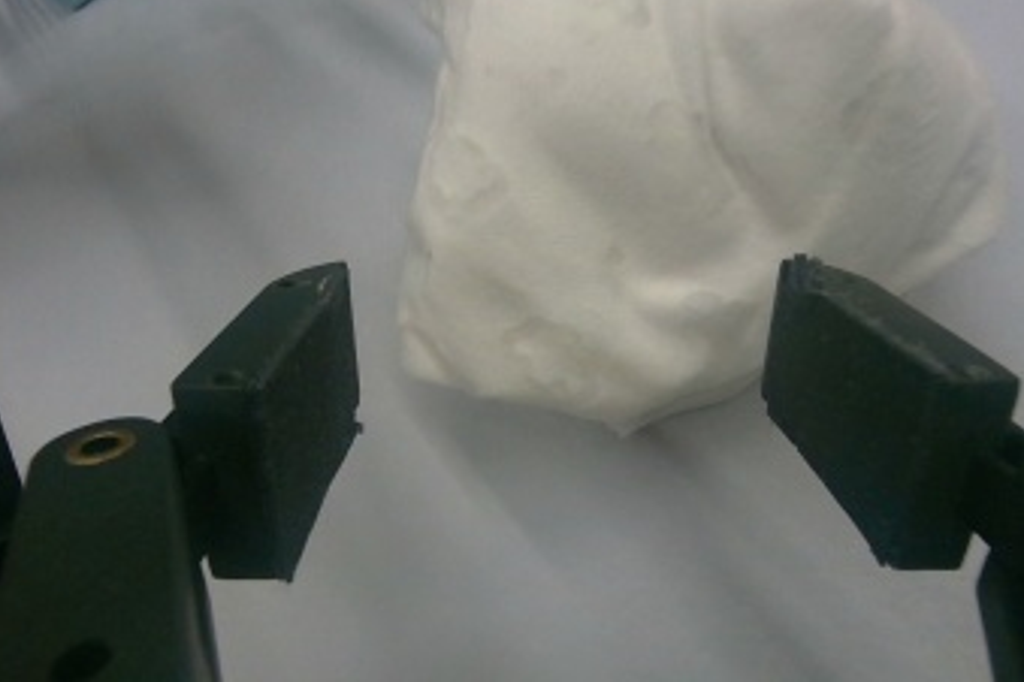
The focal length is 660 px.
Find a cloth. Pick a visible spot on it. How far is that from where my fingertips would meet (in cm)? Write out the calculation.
Where the fingertips would meet: pixel (567, 357), depth ≈ 11.2 cm
Cloth: pixel (693, 185), depth ≈ 11.7 cm
Ahead = object depth - fingertip depth = 11.7 - 11.2 = 0.5 cm
Right of the fingertips ≈ 2.3 cm
Down from the fingertips ≈ -3.0 cm
Total distance = sqrt(ahead^2 + right^2 + down^2) = sqrt(0.5^2 + 2.3^2 + (-3.0)^2) = 3.8 cm
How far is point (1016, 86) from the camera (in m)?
0.17
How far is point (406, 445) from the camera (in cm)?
17.9
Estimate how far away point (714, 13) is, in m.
0.11
